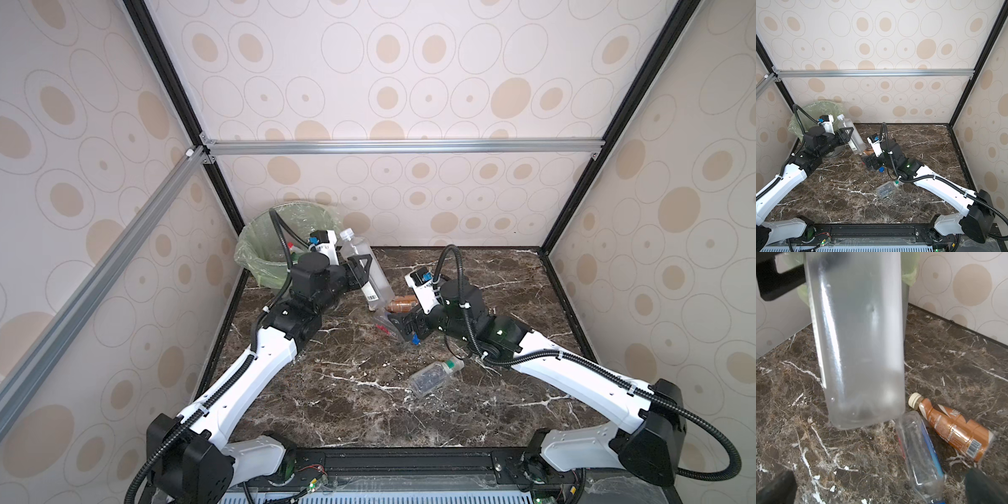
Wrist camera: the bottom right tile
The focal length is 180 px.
Query: The blue-capped bottle at (920, 456) sideways from the fingers: how far? Report lengths in cm.
Result: right by 6.8 cm
Query: How far is the blue-capped bottle at (920, 456) beyond where the jaws currently end, along the gripper axis? Report lengths in cm.
Result: 13.9 cm
Query: sideways offset the brown bottle at (953, 432) vs gripper
Report lengths in cm.
Result: right by 13.0 cm
Query: Can you tell how far the brown bottle at (953, 432) is from the camera? Report lengths in cm.
Result: 30.7 cm
